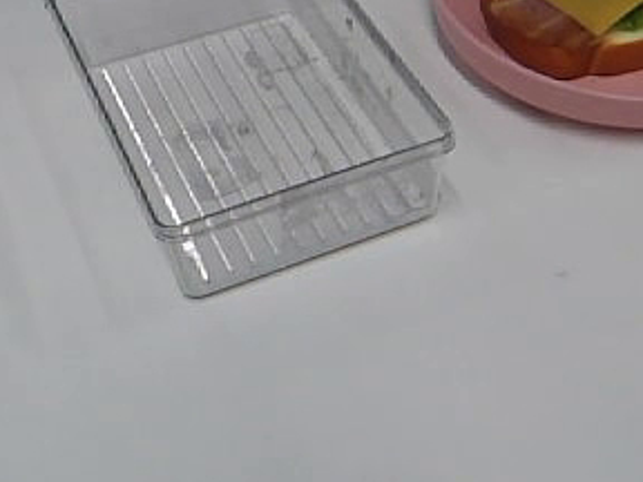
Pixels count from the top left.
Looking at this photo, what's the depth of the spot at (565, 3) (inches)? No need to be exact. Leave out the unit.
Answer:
22
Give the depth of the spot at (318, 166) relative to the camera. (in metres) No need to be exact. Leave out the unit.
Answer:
0.53
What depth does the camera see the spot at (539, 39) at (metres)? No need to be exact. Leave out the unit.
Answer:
0.55
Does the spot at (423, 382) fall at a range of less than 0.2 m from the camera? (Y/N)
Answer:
N
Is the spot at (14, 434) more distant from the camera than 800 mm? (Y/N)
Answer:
N
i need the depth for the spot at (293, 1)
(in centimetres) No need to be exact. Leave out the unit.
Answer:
60
